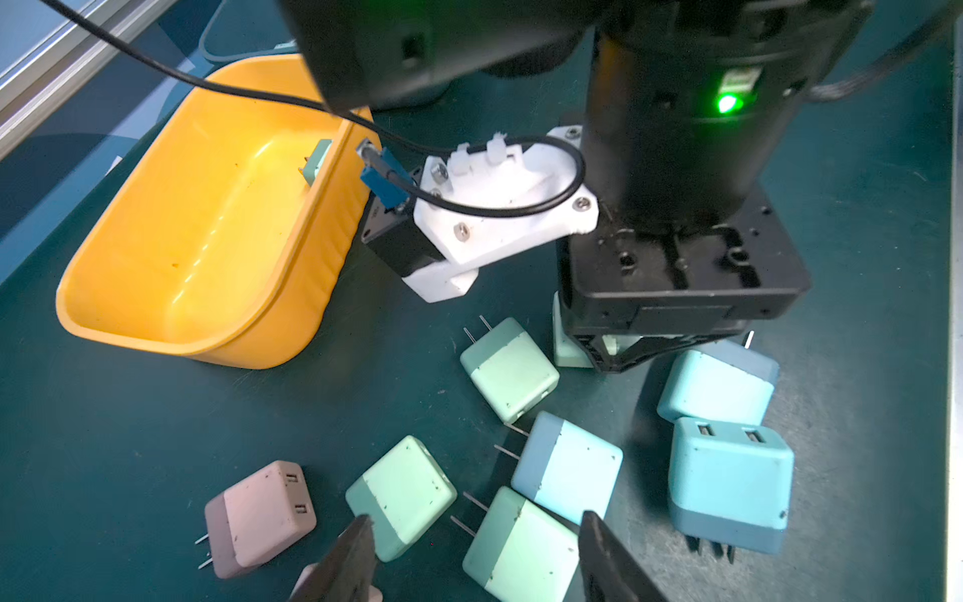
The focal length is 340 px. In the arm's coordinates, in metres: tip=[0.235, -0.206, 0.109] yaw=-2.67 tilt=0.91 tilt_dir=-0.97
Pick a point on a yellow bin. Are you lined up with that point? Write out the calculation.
Yellow bin: pixel (291, 312)
Going straight down, the gripper lands at: (502, 500)
Offset right in the image ≈ -0.121 m
Offset up in the image ≈ 0.093 m
Image right, in the arm's axes = (cos(yaw), sin(yaw)) = (cos(-2.67), sin(-2.67)) = (-0.891, -0.454)
Image up, in the arm's axes = (-sin(yaw), cos(yaw)) = (0.454, -0.891)
Move = offset right × image right + offset up × image up = -0.121 × (-0.891, -0.454) + 0.093 × (0.454, -0.891) = (0.150, -0.028) m
Target = tip + move = (0.235, -0.206) + (0.150, -0.028) = (0.385, -0.234) m
Distance to move = √(0.150² + (-0.028)²) = 0.153 m
Lined up (within 0.02 m)? 0.153 ≥ 0.02, so no
